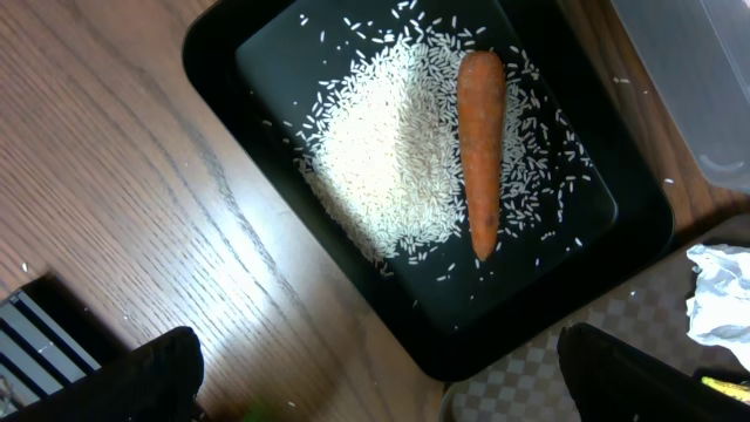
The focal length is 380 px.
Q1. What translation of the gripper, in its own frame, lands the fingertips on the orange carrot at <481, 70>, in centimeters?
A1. right: 5.9 cm, then up: 4.9 cm, then forward: 15.9 cm

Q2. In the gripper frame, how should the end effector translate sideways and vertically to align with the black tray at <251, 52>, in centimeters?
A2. left: 7.9 cm, then up: 5.7 cm

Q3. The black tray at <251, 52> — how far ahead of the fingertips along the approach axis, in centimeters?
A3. 18.6 cm

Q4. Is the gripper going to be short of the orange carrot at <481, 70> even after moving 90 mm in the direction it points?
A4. yes

